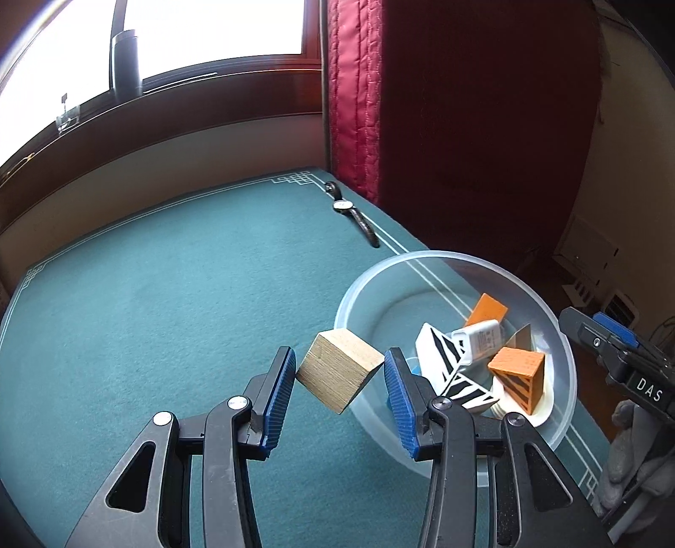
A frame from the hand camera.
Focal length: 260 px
Let me check the distance from the wooden cube at x=340, y=370 to pixel x=364, y=107.
38.8 cm

what's the real distance pixel x=338, y=118 to pixel x=186, y=138
30.9 cm

I want to know how far pixel x=493, y=306 is from the camera.
21.6 cm

quick check: pixel x=186, y=138 or the wooden cube at x=340, y=370 closer to cam?
The wooden cube at x=340, y=370

If I drew a straight line from pixel x=196, y=113 to pixel x=292, y=108, how long would it be?
20.6 cm

Which one is closer to the lens, pixel x=338, y=118 or pixel x=494, y=394, in this image?
Pixel x=494, y=394

Report the depth value at pixel x=196, y=113.
37.7 cm

From pixel x=494, y=394, how far is pixel x=493, y=306?
9.2 cm

